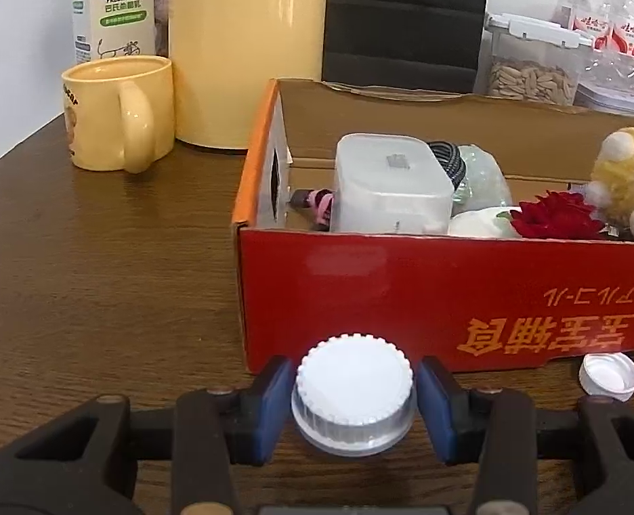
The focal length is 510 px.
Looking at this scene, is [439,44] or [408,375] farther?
[439,44]

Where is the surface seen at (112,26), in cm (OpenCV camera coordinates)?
(-20.8, -22.7, 43.8)

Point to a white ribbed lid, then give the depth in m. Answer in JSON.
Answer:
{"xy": [355, 388], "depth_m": 0.148}

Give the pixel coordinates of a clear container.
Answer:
[390, 185]

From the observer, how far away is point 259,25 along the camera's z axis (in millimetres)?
367

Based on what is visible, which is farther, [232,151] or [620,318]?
[232,151]

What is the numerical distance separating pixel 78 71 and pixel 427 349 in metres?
0.369

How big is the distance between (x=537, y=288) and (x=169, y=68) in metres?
0.332

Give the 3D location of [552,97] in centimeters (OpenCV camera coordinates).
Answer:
(25.5, -17.6, 49.1)

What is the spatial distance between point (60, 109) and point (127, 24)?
0.959 feet

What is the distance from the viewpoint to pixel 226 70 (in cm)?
38.3

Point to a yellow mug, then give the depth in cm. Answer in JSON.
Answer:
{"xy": [119, 110], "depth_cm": 34.9}

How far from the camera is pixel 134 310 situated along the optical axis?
24.3 cm

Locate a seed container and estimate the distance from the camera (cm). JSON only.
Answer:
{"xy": [532, 63], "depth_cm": 47.9}

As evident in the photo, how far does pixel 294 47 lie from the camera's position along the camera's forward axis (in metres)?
0.393

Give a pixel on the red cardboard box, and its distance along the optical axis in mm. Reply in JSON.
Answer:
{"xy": [495, 293], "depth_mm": 183}

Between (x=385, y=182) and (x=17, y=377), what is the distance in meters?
0.183

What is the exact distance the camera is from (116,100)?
1.132 ft

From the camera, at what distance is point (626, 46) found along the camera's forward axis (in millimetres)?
524

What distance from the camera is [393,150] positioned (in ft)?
0.674

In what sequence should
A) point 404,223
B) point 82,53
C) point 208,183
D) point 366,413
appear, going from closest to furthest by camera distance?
point 366,413
point 404,223
point 208,183
point 82,53

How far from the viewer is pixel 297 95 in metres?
0.363
